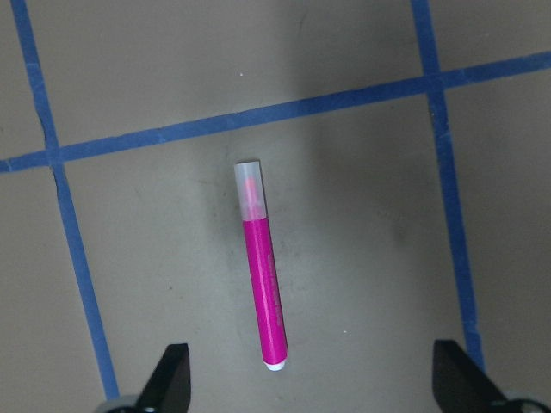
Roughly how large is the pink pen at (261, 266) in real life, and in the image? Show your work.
Actual size: about 13.3 cm
Edges: (246, 163), (277, 370)
Size in pixels = sqrt((277 - 246)^2 + (370 - 163)^2) = 209 px
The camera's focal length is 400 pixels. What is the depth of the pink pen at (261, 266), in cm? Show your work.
Depth = focal length * actual size / size in pixels = 400 * 13.3 / 209 = 25.5 cm
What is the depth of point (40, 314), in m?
0.27
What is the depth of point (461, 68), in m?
0.23
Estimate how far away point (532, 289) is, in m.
0.25
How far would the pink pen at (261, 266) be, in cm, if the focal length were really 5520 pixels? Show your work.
Depth = focal length * actual size / size in pixels = 5520 * 13.3 / 209 = 351.3 cm
